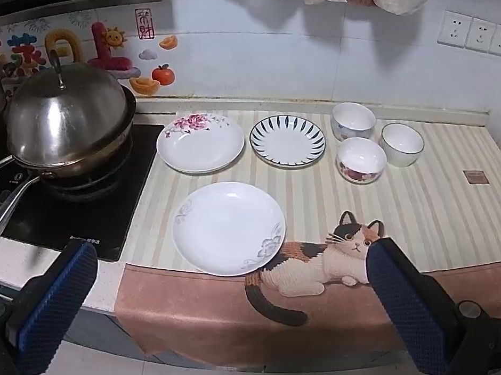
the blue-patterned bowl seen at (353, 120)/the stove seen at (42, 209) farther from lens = blue-patterned bowl
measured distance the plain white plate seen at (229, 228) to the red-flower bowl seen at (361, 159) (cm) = 32
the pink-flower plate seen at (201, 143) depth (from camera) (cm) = 78
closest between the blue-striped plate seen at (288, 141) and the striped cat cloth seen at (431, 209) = striped cat cloth
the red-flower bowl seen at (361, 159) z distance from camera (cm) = 67
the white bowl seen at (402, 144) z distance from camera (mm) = 705
